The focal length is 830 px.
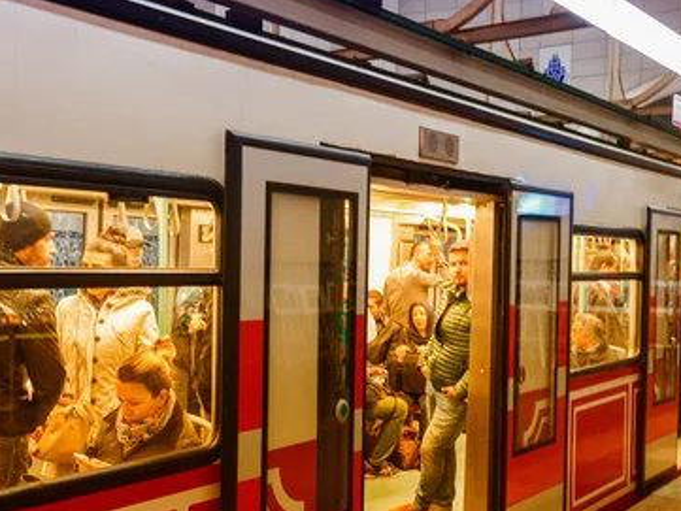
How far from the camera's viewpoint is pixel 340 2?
130 inches

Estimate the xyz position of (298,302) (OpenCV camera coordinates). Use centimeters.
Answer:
(-17, 19, 327)

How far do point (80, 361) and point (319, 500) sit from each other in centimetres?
112

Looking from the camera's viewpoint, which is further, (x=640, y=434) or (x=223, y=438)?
(x=640, y=434)

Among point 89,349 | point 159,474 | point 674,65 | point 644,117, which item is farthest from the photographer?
point 644,117

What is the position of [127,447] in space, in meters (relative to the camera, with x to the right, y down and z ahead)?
(-0.72, 0.65, 2.75)

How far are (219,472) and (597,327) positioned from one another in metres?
3.81

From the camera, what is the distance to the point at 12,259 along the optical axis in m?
2.46

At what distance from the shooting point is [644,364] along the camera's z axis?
6.41m

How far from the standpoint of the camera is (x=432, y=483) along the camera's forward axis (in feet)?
17.7

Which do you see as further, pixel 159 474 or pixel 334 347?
pixel 334 347

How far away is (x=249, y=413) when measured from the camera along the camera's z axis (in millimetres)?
2988

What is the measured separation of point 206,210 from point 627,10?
1.83m

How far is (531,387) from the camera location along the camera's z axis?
499 centimetres

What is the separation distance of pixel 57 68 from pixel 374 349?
15.0 feet

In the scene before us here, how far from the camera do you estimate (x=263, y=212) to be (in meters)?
3.02

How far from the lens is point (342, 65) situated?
350cm

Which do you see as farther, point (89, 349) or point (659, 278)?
point (659, 278)

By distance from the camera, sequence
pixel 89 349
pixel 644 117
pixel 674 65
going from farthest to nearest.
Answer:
pixel 644 117
pixel 674 65
pixel 89 349

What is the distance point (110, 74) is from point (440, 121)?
6.52 feet

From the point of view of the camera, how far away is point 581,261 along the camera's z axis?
225 inches

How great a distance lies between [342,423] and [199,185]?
49.6 inches

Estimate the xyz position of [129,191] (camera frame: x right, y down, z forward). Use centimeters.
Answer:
(-67, -20, 260)
